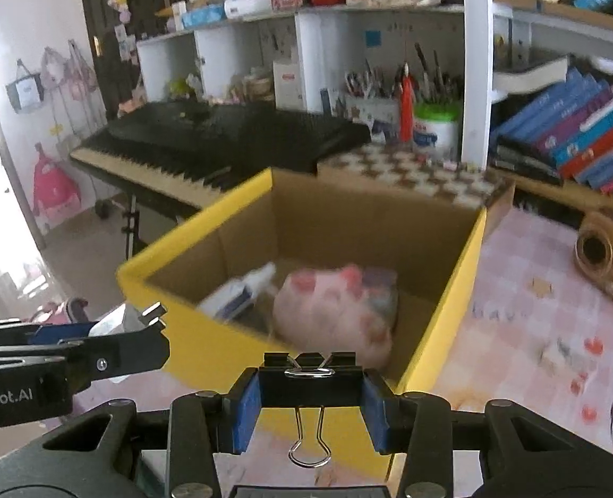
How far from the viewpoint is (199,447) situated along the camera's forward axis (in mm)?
67

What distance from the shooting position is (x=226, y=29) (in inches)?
40.64

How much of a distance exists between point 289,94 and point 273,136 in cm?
21.1

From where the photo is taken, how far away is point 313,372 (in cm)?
12.1

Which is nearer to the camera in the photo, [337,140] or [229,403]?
[229,403]

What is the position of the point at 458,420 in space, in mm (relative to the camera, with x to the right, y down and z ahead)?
(36, 39, 81)

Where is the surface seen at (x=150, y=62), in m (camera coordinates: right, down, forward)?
(-0.559, -0.687, 1.250)

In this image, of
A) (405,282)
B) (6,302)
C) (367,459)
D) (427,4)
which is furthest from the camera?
(6,302)

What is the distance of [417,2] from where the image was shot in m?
0.504

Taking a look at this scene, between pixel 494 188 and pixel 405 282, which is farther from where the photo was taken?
pixel 494 188

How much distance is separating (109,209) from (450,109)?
2306 millimetres

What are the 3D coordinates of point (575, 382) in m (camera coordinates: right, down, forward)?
(0.242, 0.114, 0.281)

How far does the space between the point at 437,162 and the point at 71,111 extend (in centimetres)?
230.0

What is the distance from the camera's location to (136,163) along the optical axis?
853 millimetres

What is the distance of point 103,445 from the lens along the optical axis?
6.3 cm

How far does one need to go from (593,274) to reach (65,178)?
2.547m

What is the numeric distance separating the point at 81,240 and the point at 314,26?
6.568 feet

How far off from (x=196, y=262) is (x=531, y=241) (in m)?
0.426

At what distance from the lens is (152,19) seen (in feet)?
4.805

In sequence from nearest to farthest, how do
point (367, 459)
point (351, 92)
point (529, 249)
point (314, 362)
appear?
point (314, 362) → point (367, 459) → point (529, 249) → point (351, 92)

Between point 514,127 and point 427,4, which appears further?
point 514,127

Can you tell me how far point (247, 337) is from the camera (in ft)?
0.734

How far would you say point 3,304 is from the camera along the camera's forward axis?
1751 mm
